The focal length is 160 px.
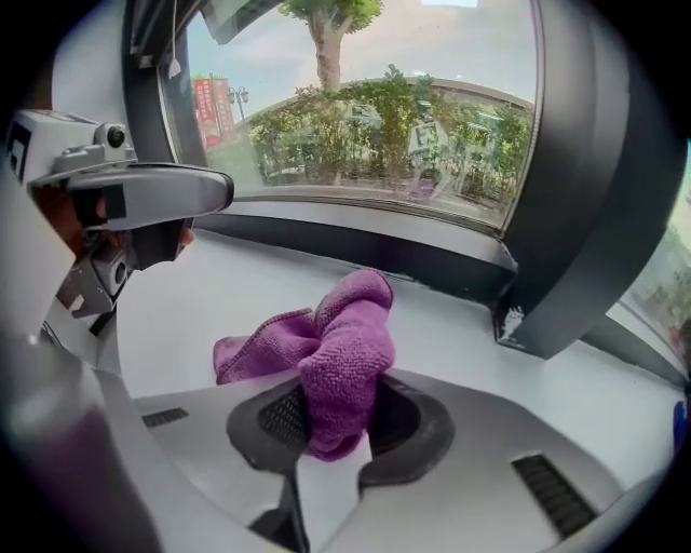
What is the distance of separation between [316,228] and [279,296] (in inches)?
3.60

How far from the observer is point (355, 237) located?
0.172 meters

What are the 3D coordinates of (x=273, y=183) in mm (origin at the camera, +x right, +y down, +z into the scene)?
(-145, -198, 283)

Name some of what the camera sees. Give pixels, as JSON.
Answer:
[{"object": "dark corner post", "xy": [583, 215]}, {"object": "cloth", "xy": [340, 362]}]

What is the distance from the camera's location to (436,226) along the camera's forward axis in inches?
6.59

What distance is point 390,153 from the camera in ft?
0.572

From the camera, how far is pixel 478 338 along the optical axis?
0.123 metres

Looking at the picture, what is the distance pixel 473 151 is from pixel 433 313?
0.618ft

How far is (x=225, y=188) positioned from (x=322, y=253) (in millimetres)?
142

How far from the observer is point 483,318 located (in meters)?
0.136

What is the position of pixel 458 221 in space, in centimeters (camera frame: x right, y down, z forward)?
(14.2, -7.5, 17.6)

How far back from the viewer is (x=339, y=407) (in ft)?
0.217

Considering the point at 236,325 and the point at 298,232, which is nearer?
the point at 236,325

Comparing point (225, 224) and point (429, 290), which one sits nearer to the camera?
point (429, 290)

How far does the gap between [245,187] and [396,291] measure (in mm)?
409

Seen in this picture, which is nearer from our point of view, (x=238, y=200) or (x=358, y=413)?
(x=358, y=413)

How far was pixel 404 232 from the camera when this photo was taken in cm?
15.7

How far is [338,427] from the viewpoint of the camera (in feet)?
0.218
